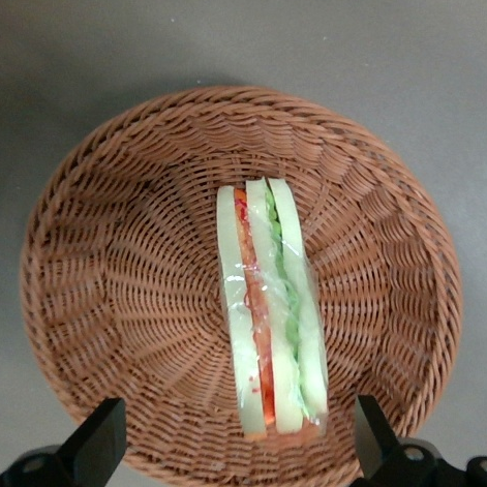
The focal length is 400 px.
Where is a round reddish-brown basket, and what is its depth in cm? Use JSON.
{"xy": [108, 292], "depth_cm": 30.7}
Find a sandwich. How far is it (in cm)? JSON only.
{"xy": [270, 310], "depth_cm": 21.4}
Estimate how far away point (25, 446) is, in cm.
36.1
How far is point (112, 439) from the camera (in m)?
0.132
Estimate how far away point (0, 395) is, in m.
0.350
